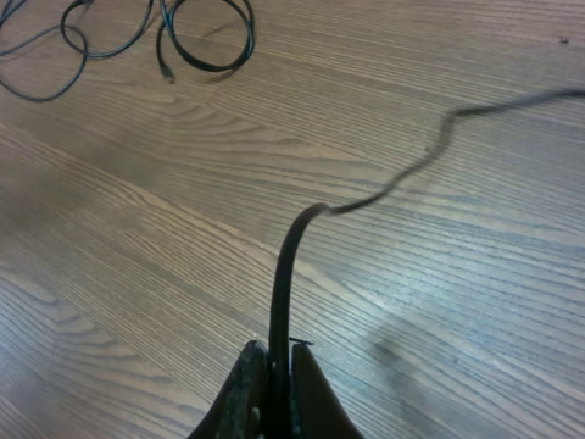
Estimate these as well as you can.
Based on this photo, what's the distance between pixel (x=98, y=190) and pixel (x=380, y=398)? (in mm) 403 millimetres
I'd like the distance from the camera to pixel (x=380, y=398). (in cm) 34.5 centimetres
